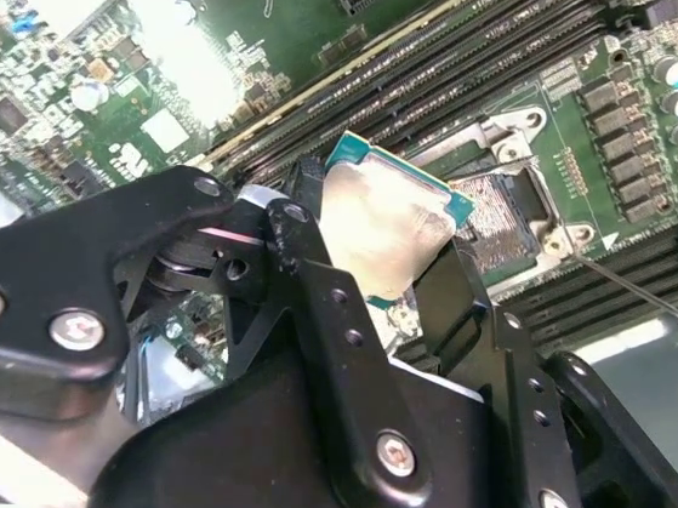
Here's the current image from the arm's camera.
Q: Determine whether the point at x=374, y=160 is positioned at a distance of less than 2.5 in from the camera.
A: no
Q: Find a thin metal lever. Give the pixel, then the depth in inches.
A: x=641, y=289, 8.1 in
